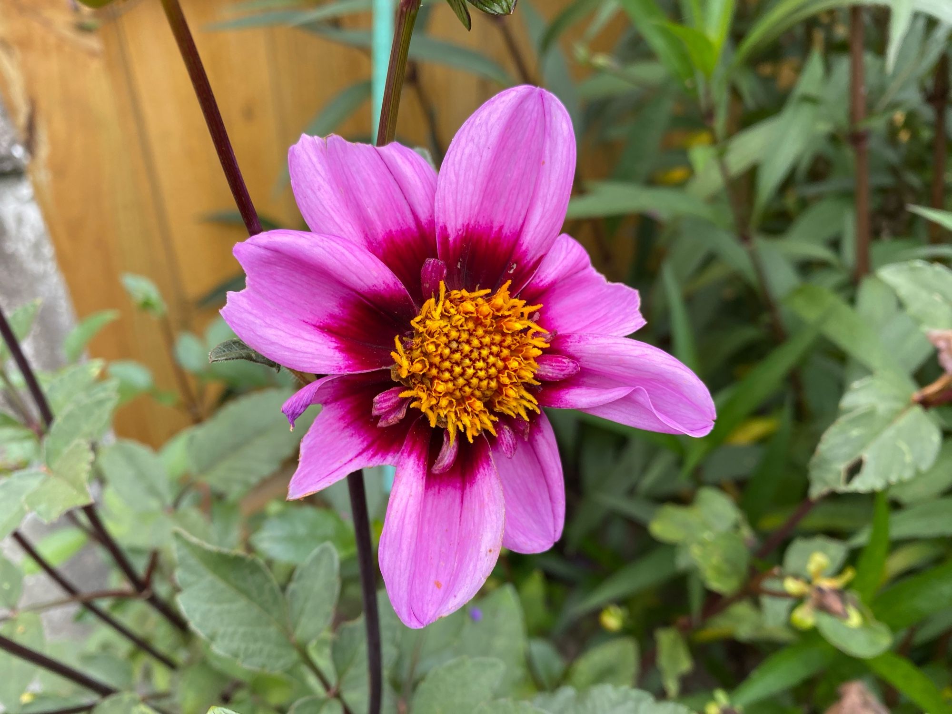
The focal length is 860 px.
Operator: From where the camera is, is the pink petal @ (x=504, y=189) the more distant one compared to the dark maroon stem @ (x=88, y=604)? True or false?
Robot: False.
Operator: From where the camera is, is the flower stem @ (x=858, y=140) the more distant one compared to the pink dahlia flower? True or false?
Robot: True.
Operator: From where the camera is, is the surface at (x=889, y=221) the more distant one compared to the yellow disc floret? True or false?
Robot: True.
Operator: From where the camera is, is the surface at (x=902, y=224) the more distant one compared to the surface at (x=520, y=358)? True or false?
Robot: True.
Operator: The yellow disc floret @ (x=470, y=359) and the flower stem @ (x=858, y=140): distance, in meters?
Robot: 0.217 m.
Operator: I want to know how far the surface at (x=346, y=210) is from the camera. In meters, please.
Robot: 0.157 m.
